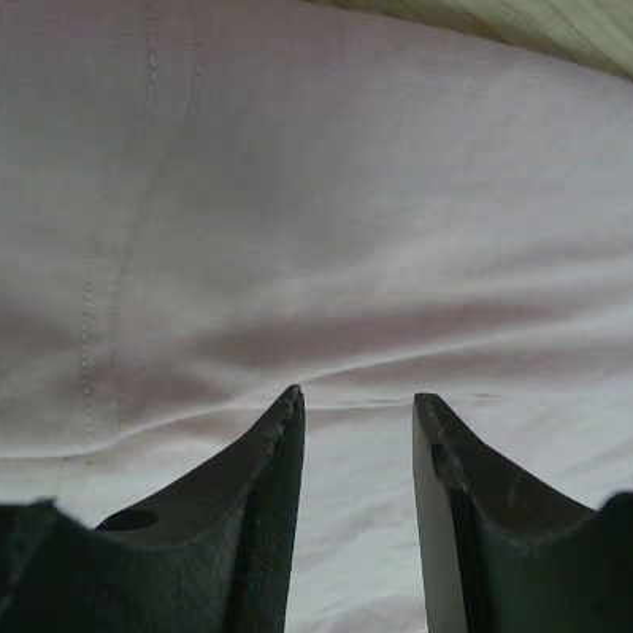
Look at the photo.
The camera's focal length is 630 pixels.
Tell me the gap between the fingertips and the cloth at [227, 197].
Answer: Around 5.7 cm, I'd say.
